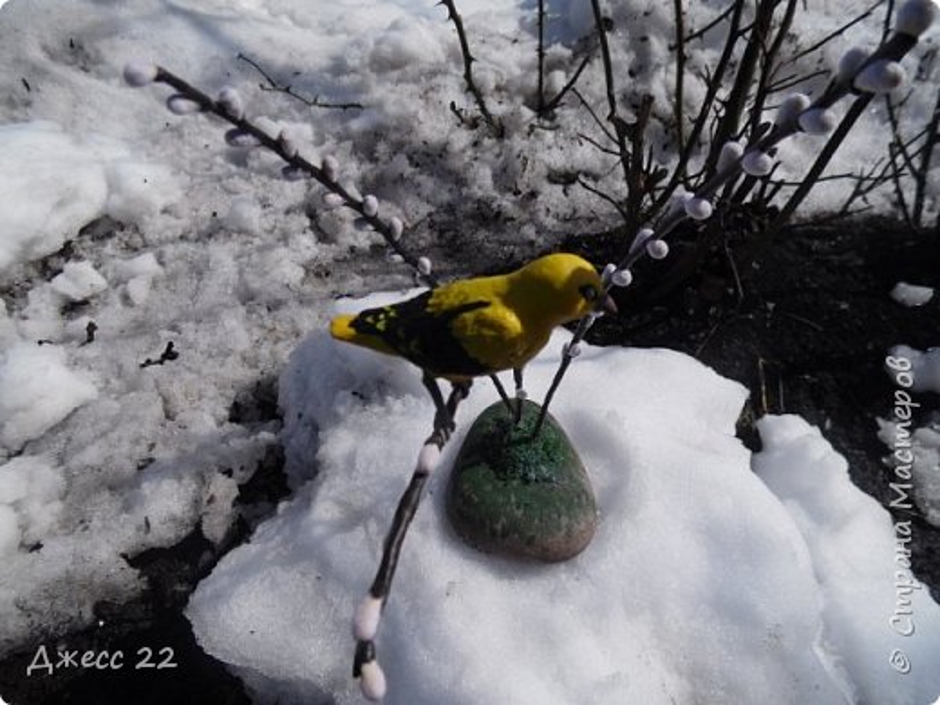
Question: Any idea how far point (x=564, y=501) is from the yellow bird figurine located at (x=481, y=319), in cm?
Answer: Roughly 14.5 cm

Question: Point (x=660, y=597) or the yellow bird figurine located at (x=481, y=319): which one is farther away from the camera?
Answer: Point (x=660, y=597)

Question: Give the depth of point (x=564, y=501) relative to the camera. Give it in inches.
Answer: Roughly 20.2 in

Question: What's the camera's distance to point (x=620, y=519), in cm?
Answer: Roughly 53.7 cm

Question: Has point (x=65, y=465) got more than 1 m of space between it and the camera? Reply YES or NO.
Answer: NO

